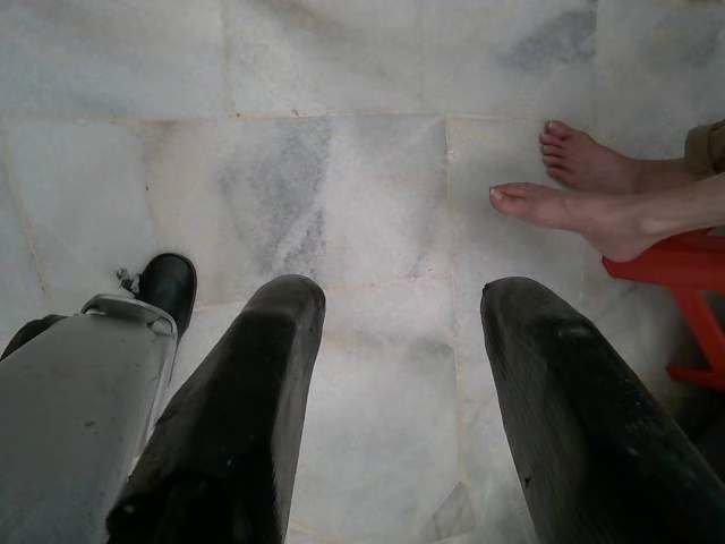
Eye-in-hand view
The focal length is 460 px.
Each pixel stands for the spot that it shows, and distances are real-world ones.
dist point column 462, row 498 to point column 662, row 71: 88.4cm
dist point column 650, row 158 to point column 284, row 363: 101.7cm
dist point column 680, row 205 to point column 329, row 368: 49.7cm
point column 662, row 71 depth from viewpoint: 85.5cm
